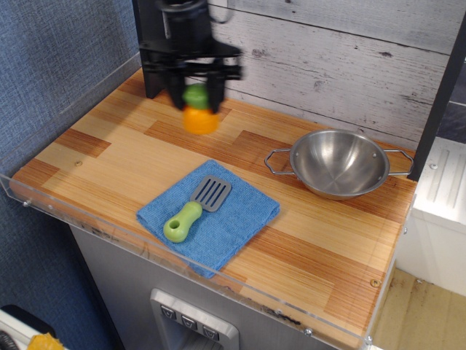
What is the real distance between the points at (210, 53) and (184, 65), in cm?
3.6
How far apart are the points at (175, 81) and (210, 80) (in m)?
0.04
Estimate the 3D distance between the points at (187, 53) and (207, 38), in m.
0.03
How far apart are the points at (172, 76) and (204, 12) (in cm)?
6.9
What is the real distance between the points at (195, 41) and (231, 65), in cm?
4.4
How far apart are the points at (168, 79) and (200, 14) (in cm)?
7.3
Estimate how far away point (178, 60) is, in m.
0.44
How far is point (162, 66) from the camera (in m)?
0.43
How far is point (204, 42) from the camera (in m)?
0.42
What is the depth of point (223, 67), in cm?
42.8
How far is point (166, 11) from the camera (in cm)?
38.2
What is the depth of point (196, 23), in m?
0.40
